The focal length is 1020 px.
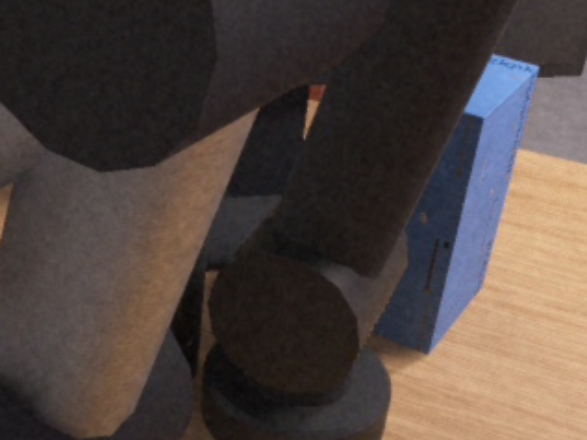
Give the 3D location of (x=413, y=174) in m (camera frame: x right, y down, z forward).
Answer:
(0.058, -0.022, 0.504)

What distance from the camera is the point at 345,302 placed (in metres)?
0.518

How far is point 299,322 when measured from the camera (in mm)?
534

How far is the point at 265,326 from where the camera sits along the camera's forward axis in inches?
21.38

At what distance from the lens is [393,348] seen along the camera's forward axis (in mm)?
698

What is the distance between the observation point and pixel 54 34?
25.2 centimetres

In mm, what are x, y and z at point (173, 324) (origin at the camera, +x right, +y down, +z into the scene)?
(-70, 61, 596)

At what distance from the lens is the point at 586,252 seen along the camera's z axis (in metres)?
0.838

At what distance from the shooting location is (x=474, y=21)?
455 mm

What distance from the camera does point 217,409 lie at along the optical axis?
582mm

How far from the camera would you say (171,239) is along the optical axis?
0.308 m
